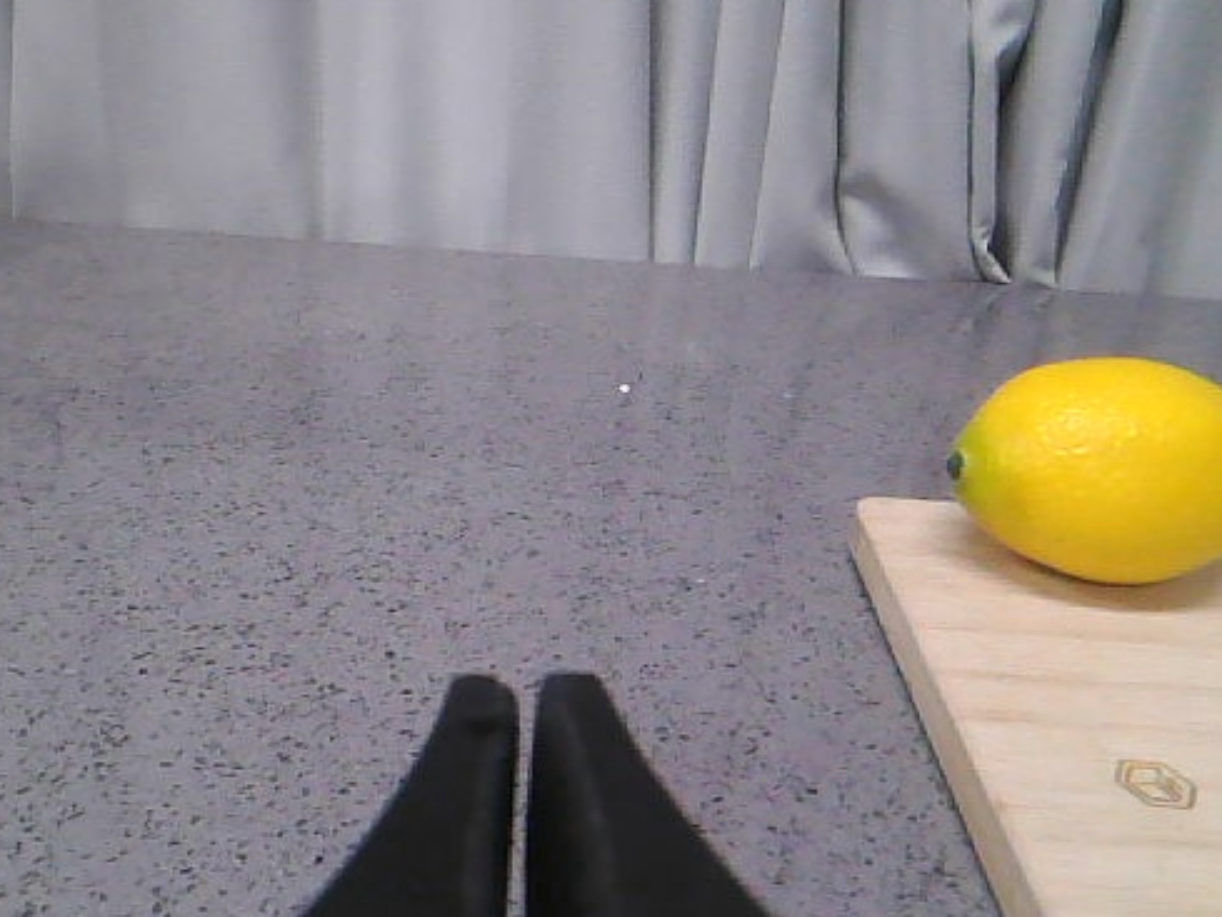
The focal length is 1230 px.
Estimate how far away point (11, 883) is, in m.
0.27
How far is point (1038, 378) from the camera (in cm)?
35.9
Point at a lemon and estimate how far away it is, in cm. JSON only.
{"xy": [1113, 468], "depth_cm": 33.6}
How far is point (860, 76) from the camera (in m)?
0.68
